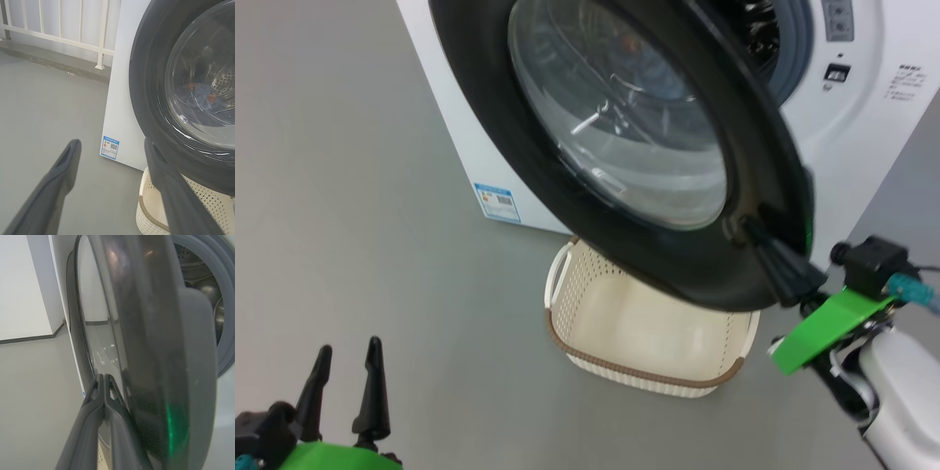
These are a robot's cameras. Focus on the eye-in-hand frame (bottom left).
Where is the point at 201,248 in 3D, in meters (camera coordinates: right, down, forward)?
(0.109, -0.134, 0.216)

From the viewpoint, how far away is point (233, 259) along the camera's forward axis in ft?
0.675

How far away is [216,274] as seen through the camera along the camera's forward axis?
0.222 metres

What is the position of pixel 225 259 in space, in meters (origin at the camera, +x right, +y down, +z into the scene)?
(0.134, -0.116, 0.210)

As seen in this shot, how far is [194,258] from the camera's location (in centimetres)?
22.8

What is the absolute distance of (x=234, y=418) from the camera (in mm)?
277

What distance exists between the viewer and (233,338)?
24.2 centimetres

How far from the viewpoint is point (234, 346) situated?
24.5cm

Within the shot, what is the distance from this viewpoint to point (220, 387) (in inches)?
11.20

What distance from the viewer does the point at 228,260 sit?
0.209 metres

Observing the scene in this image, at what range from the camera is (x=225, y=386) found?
27.8 centimetres
